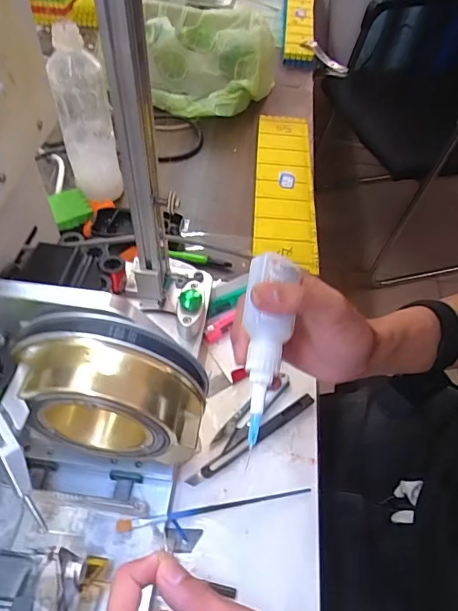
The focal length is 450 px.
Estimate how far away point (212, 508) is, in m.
0.366
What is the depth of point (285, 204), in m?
0.635
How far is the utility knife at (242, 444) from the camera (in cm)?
41.6
